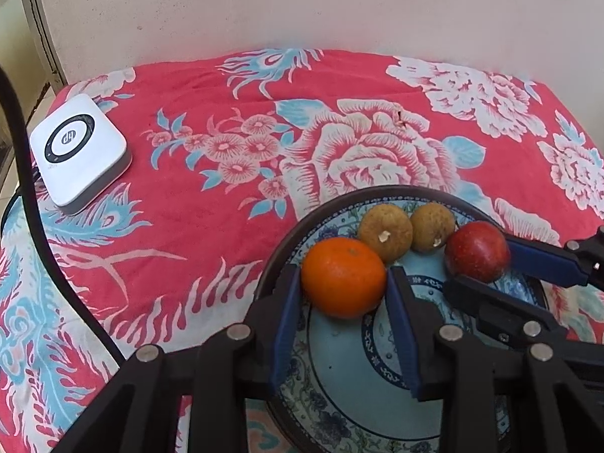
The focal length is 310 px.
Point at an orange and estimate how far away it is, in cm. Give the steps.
Location: (343, 276)
Edges: (301, 277), (386, 277)
Apparent size = 386 - 301 = 85 px
Physical size ≈ 3.2 cm
Distance from the camera = focal length * physical size / apparent size = 310 * 3.2 / 85 = 11.7 cm
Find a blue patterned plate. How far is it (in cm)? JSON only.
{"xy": [343, 405], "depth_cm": 10.4}
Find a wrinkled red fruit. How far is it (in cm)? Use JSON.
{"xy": [477, 251], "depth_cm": 12.9}
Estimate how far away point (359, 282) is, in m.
0.109
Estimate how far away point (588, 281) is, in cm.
10.6
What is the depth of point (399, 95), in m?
0.233
